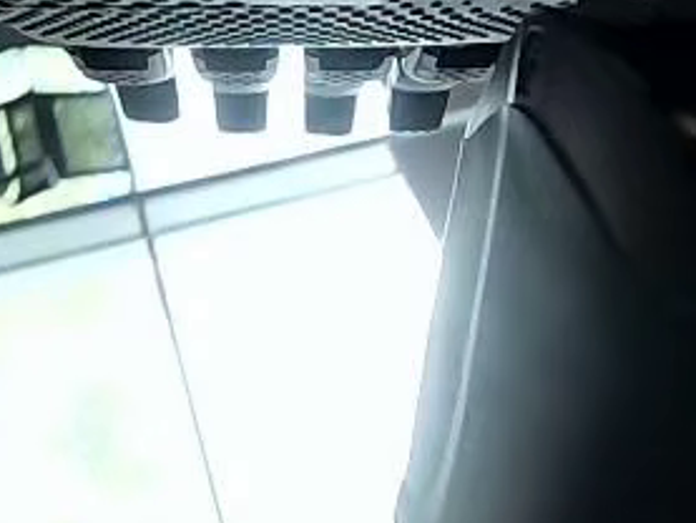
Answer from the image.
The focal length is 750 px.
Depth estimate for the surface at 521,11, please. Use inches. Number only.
2.7
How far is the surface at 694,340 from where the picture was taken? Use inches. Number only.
2.0
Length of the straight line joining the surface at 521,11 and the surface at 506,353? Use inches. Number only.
1.2
